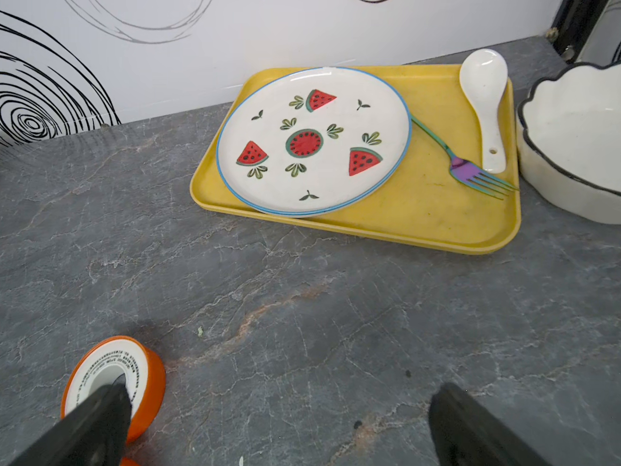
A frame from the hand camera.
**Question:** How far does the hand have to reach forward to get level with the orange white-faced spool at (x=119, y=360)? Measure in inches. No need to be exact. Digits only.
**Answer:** 4

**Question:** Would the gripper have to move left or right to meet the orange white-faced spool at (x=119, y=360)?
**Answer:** left

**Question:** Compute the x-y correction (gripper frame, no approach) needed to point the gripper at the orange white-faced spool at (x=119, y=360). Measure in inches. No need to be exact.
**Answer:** left: 5; down: 5

